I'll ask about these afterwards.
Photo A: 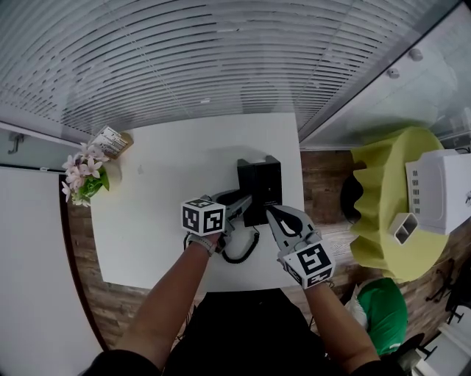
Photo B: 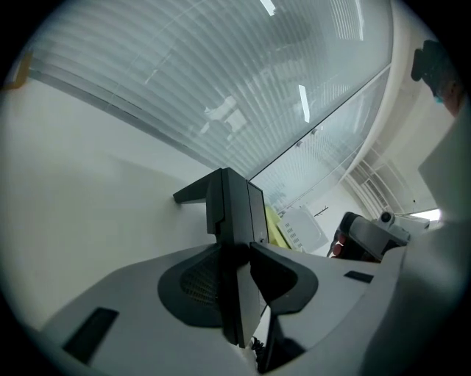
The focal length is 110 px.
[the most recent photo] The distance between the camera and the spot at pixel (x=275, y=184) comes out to 67.3 cm.
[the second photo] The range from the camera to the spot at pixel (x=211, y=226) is 10.8 cm.
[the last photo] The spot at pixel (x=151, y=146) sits 18.6 cm from the camera.
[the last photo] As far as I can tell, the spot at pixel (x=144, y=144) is 16.9 cm from the camera.
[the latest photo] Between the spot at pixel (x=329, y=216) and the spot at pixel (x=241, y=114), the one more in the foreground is the spot at pixel (x=241, y=114).
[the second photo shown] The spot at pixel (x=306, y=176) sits 82.1 cm from the camera.
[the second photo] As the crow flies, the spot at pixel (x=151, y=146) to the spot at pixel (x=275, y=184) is 64.6 cm.
